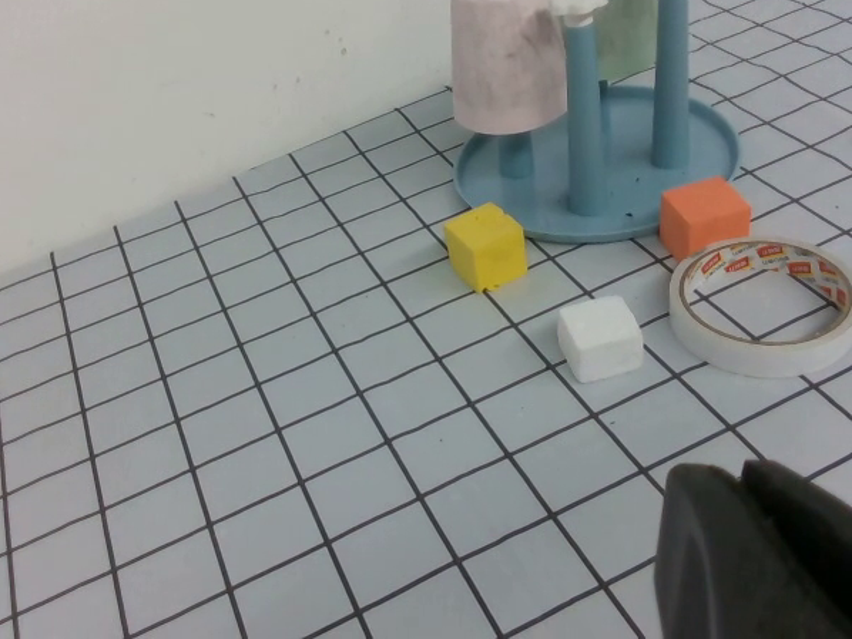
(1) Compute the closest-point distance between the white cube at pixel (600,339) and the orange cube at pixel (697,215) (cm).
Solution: 6.6 cm
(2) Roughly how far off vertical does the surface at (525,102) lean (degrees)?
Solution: 2 deg
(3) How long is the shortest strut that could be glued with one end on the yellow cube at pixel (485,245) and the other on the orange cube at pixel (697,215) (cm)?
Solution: 7.8 cm
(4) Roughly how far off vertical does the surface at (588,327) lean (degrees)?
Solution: 87 deg
